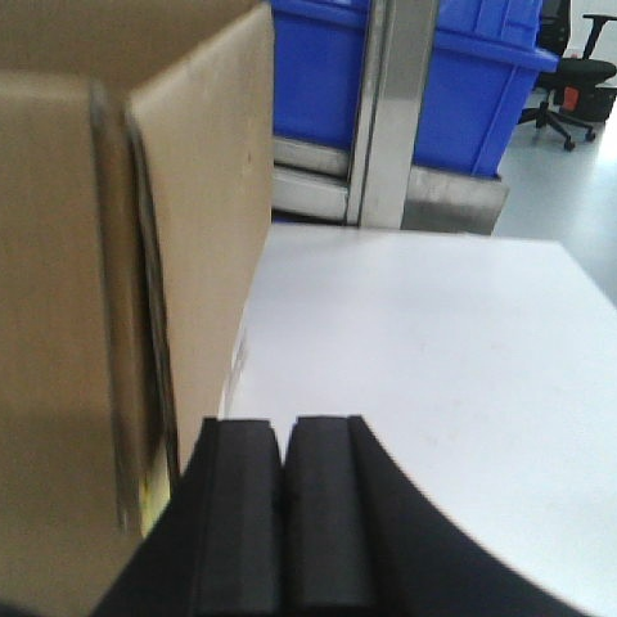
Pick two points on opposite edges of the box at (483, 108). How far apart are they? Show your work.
Real size ≈ 15.1 cm
Edges: (470, 173), (497, 44)
Apparent size = √((497 - 470)² + (173 - 44)²) = 132 px
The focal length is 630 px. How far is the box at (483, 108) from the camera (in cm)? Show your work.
Distance = focal length · real size / apparent size = 630 · 15.1 / 132 = 72.1 cm
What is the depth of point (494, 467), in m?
0.41
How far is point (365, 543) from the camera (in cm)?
7.9
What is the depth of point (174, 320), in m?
0.18
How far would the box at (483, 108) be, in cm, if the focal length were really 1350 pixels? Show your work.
Distance = focal length · real size / apparent size = 1350 · 15.1 / 132 = 154.4 cm
